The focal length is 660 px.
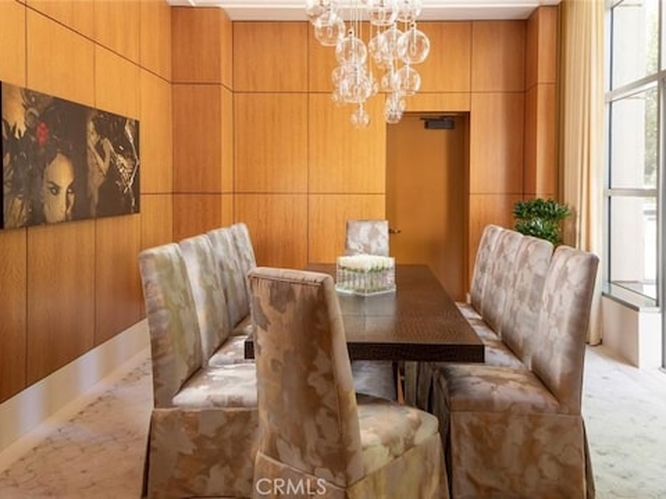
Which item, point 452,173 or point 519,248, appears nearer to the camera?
point 519,248

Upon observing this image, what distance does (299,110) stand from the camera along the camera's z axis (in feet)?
22.7

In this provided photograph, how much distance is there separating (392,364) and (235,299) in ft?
3.61

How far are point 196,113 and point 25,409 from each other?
11.7 feet

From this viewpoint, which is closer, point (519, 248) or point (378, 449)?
point (378, 449)

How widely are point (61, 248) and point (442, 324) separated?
8.64 ft

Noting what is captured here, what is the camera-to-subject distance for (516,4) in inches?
247

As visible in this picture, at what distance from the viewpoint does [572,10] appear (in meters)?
5.95

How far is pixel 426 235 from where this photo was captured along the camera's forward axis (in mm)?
7268

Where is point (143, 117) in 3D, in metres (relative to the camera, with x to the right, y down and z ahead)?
(-1.63, -1.14, 5.77)

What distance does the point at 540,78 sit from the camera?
20.8ft

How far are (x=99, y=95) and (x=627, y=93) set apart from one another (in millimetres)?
4217

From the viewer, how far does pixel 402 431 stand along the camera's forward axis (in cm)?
232

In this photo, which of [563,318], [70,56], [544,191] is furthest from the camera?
[544,191]

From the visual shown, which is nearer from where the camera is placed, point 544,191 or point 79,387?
point 79,387

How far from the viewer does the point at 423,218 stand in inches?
286

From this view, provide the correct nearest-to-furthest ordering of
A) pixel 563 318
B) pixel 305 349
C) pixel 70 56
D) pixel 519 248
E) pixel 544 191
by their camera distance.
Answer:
pixel 305 349 < pixel 563 318 < pixel 519 248 < pixel 70 56 < pixel 544 191

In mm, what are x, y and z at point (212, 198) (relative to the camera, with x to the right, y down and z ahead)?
(-1189, -507, 6572)

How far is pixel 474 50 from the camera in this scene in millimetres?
6802

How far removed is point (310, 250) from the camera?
7041mm

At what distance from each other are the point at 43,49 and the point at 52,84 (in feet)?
0.69

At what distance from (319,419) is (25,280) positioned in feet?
8.10

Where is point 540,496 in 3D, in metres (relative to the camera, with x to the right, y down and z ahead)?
(0.87, 1.03, 2.74)
